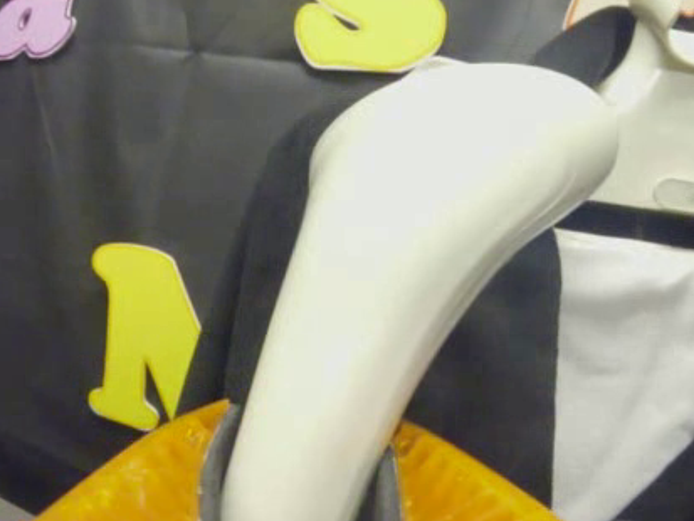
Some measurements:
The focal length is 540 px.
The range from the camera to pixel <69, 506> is nine centimetres.
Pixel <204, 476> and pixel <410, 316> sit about six centimetres from each other.
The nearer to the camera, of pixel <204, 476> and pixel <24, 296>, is pixel <204, 476>.
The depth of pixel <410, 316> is twelve centimetres.
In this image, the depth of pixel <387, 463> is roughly twelve centimetres.
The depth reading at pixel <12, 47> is sixty-five centimetres.
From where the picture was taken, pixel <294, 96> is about sixty centimetres away.
